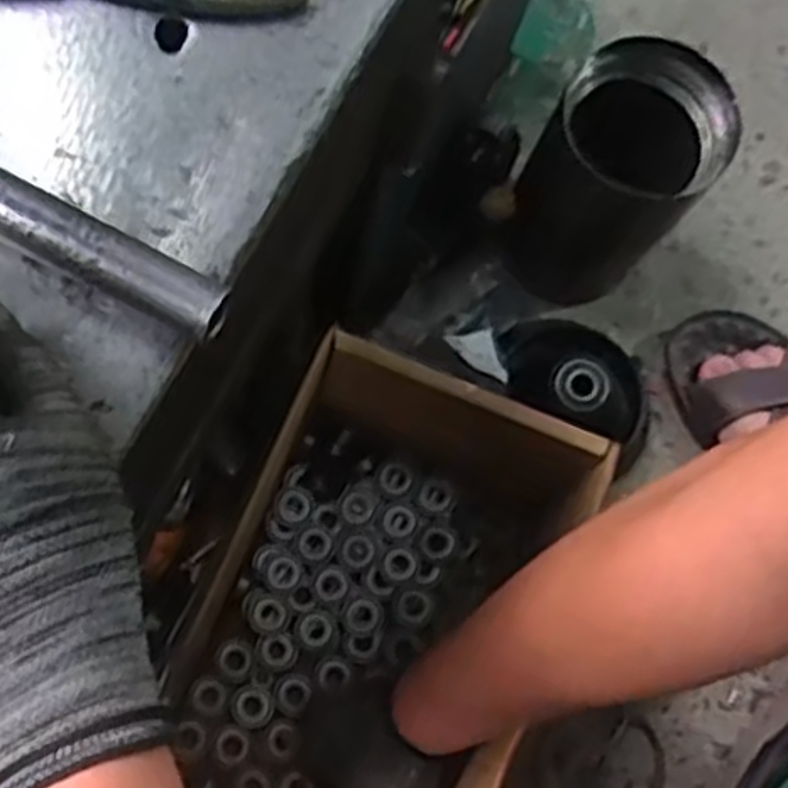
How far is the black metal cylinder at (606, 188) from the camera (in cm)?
73.1
